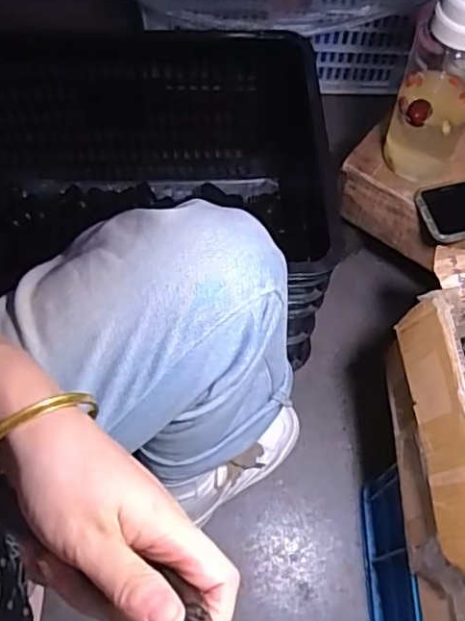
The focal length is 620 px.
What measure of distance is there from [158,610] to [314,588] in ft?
1.859

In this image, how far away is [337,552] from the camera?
2.626ft

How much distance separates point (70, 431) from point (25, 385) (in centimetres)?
3.5

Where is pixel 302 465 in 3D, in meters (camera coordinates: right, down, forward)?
(0.096, 0.209, 0.852)

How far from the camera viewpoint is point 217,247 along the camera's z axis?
1.496 ft

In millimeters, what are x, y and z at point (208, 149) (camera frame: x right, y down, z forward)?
(-39, -257, 975)

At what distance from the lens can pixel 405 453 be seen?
0.609 m

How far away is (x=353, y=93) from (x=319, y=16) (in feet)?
0.650

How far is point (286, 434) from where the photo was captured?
0.818 meters

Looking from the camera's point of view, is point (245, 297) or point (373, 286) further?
point (373, 286)

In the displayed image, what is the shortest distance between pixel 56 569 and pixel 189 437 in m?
0.287

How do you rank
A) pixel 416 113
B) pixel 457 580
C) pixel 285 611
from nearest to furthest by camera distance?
pixel 457 580
pixel 416 113
pixel 285 611

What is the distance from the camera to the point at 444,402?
1.719ft

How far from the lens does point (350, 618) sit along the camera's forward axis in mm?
772

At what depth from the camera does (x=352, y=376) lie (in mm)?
891

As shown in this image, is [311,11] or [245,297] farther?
[311,11]

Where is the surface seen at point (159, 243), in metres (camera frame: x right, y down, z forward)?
(-0.053, -0.050, 0.460)

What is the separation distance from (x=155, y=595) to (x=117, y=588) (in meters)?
0.017

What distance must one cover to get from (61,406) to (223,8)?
82.3 centimetres

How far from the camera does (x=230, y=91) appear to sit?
832mm

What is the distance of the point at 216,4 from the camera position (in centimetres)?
93.1

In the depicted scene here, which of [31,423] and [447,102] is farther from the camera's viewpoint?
[447,102]

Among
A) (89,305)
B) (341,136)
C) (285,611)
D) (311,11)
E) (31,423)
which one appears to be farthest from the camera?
(341,136)
